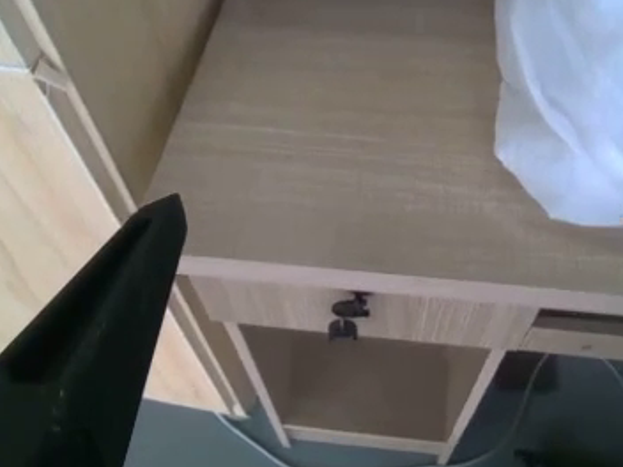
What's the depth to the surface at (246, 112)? ~49.7 centimeters
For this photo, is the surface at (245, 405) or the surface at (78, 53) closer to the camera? The surface at (78, 53)
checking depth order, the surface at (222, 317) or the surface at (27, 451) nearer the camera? The surface at (27, 451)
